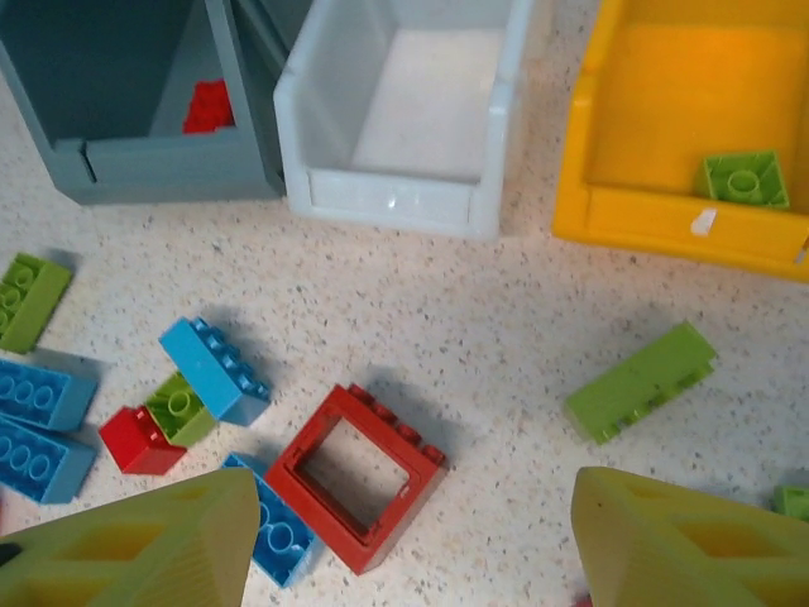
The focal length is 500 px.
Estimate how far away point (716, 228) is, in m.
0.216
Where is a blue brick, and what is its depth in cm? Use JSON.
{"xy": [215, 368], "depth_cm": 25.9}
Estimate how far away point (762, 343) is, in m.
0.232
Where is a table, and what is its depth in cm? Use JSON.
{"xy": [504, 316], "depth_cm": 26.5}
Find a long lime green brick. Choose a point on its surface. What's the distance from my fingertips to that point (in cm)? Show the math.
Where the fingertips would meet: pixel (413, 492), depth: about 9.3 cm
Long lime green brick: pixel (641, 380), depth: about 21.0 cm
Ahead = object depth - fingertip depth = 21.0 - 9.3 = 11.7 cm
Right of the fingertips: about 9.9 cm
Down from the fingertips: about -0.4 cm
Total distance = sqrt(ahead^2 + right^2 + down^2) = sqrt(11.7^2 + 9.9^2 + (-0.4)^2) = 15.3 cm
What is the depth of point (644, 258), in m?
0.258
